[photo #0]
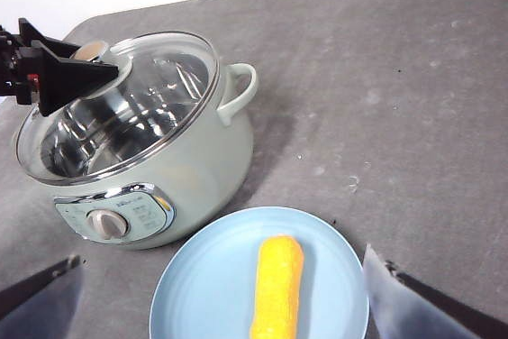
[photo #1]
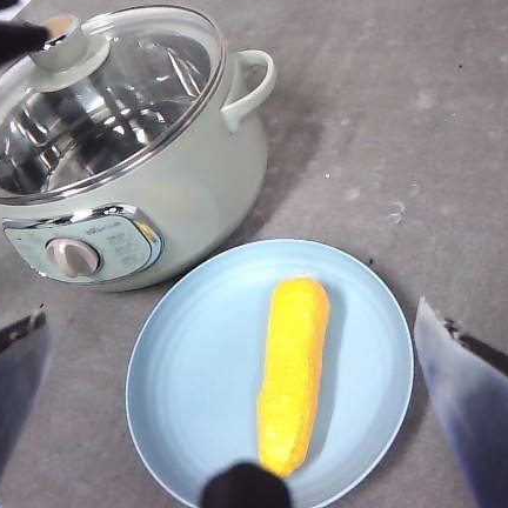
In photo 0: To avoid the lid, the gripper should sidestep right.
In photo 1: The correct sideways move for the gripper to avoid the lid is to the right.
